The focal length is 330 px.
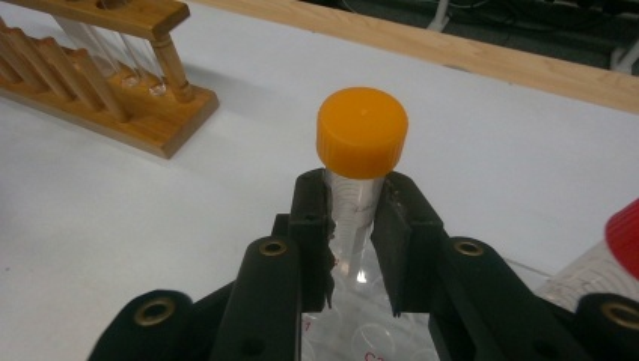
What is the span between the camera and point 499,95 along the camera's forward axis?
28.4 cm

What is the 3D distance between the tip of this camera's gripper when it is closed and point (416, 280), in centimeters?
4.2

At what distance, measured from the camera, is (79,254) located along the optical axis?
0.196 m

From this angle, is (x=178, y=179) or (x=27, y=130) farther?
(x=27, y=130)

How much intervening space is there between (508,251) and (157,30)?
25.0 centimetres

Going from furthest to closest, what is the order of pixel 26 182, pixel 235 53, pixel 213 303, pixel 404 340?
pixel 235 53
pixel 26 182
pixel 404 340
pixel 213 303

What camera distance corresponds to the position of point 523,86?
0.322 metres

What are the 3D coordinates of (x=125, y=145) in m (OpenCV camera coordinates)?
(-0.149, -0.027, 0.252)

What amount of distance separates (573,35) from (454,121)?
174.8cm

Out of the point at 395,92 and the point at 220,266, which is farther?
the point at 395,92

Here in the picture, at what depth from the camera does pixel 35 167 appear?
239 mm

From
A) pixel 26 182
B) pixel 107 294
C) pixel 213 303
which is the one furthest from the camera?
pixel 26 182

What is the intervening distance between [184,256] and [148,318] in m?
0.149

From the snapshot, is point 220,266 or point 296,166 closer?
point 220,266

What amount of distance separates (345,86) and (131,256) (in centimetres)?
21.7

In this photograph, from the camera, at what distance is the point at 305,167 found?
0.776ft

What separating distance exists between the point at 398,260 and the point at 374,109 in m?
0.038

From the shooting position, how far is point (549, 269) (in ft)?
0.615

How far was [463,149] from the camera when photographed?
246mm

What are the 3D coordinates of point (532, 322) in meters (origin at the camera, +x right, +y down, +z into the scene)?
(0.033, 0.022, 0.050)

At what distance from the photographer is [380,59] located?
31.9cm

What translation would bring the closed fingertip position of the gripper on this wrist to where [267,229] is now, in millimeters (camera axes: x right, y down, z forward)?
(-41, 24, 93)

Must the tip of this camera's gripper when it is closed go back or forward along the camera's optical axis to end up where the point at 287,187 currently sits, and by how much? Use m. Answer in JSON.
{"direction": "forward", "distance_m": 0.113}

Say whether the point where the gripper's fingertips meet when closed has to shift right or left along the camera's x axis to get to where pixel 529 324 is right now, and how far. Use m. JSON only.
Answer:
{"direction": "right", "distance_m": 0.024}

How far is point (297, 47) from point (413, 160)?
17.8 cm

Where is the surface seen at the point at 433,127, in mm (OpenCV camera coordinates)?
(91, -42, 261)

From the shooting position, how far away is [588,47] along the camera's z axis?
1.440 metres
